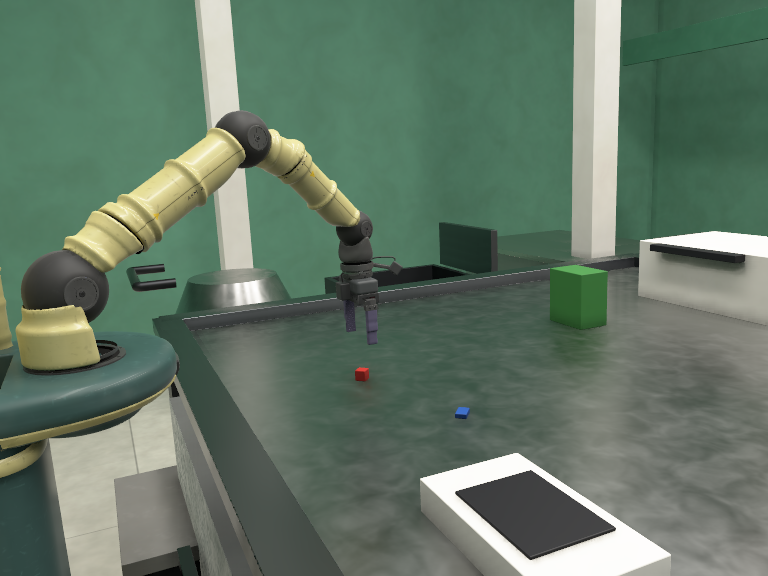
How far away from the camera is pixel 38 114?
435.8 centimetres

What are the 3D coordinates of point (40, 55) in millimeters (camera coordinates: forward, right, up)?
(4308, -2265, 1533)

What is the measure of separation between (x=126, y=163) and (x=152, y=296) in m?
0.98

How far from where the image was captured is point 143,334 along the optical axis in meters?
1.11

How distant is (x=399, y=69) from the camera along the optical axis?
5348 mm

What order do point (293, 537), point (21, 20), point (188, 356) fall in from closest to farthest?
point (293, 537) < point (188, 356) < point (21, 20)

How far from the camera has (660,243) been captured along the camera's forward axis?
197.8 cm

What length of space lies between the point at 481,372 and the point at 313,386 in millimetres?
371

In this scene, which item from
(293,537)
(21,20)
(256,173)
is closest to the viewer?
(293,537)

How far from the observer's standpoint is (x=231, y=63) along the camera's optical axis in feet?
10.23

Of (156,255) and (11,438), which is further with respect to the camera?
(156,255)

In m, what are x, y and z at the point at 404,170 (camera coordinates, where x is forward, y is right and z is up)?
(5.515, 0.173, 0.992)

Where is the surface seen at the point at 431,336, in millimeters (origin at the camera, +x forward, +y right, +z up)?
(1747, 127, -130)

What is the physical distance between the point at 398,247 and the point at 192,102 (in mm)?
2012

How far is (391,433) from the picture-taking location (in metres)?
1.15

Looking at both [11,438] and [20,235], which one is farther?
[20,235]

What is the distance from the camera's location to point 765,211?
558.2 cm

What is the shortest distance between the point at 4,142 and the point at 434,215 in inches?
128.86

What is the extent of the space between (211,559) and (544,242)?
3.25m

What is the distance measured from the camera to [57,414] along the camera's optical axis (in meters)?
0.85

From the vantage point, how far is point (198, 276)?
242.8cm

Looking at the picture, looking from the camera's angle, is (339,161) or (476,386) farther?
(339,161)

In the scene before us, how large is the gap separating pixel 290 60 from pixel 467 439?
442.8cm
